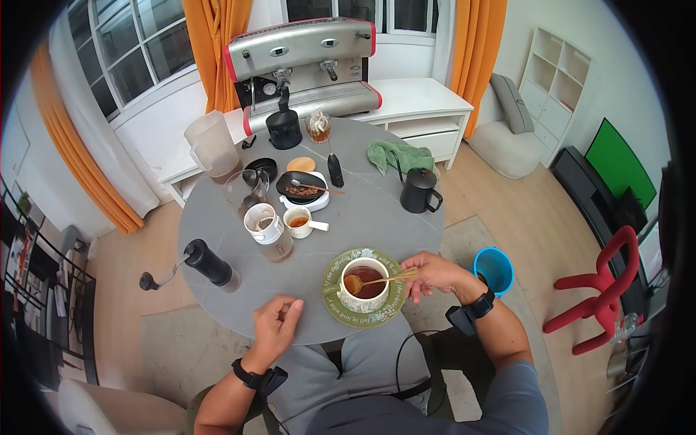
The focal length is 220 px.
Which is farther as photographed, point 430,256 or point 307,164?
point 307,164

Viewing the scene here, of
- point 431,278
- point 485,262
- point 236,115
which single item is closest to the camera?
point 431,278

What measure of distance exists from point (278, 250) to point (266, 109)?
0.670m

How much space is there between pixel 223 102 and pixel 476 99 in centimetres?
174.1

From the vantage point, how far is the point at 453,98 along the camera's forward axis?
1095 mm

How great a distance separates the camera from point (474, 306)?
32.1cm

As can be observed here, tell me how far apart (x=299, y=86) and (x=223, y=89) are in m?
0.452

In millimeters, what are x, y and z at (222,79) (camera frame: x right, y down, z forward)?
(-587, -720, 890)

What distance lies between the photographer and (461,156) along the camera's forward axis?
5.013ft

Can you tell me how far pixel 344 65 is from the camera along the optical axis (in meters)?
0.891

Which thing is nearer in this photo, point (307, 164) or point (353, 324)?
point (353, 324)

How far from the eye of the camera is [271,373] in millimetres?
336

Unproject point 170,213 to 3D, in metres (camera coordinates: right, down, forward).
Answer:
(-1.293, -0.036, 1.403)

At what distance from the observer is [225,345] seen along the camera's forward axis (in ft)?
2.942

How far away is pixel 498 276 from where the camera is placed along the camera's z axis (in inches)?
30.76

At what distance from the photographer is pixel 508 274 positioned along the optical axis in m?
0.768

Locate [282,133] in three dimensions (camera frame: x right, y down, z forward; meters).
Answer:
(-0.175, -0.278, 0.686)

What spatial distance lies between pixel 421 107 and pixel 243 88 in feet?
2.866

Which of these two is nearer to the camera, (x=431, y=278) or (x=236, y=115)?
(x=431, y=278)

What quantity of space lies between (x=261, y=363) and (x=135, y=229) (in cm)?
172.3

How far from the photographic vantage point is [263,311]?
0.339 meters

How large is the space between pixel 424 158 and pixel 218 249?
63.1cm

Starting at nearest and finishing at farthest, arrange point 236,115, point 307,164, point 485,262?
point 307,164
point 485,262
point 236,115
